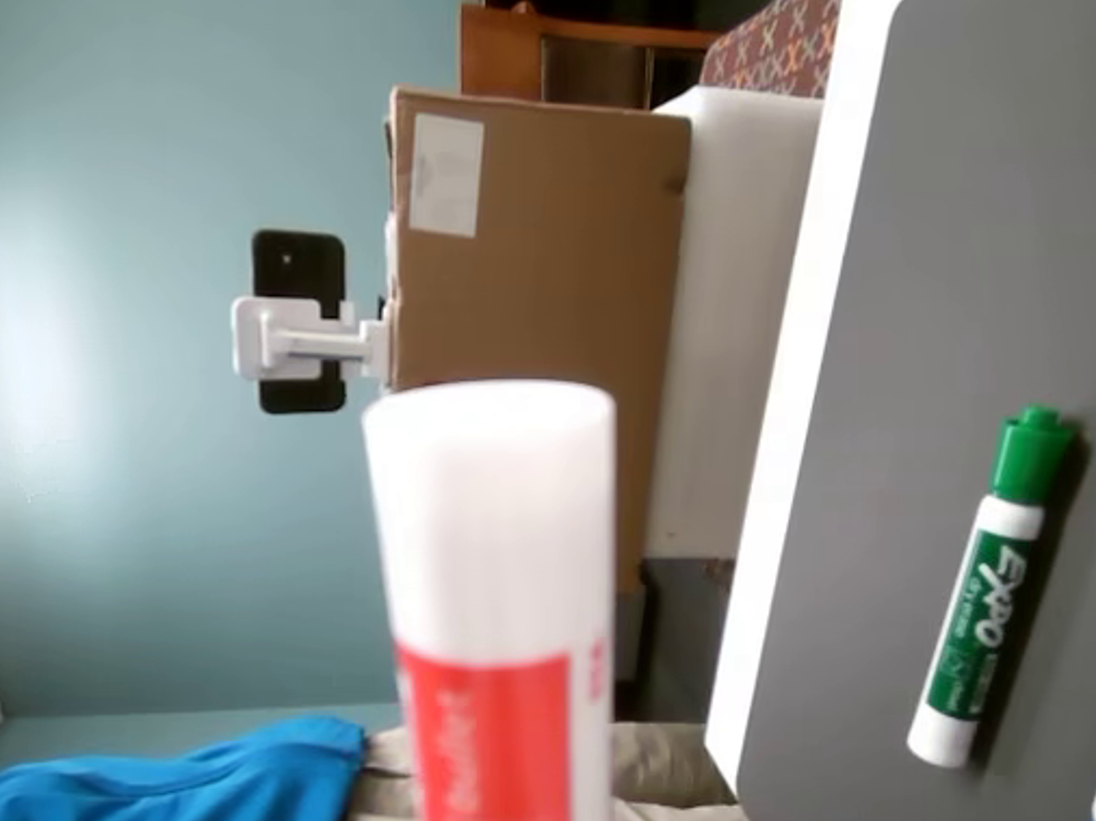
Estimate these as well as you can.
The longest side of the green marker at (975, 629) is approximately 11.8 cm.
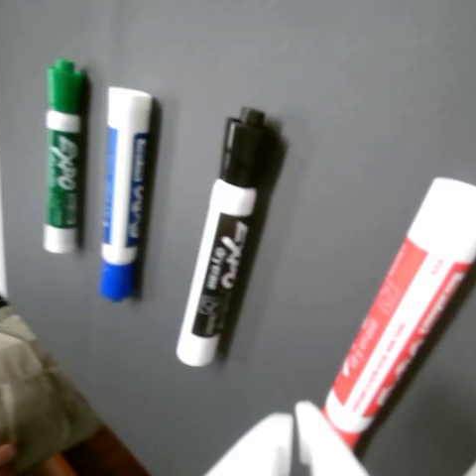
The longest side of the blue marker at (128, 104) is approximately 11.2 cm.
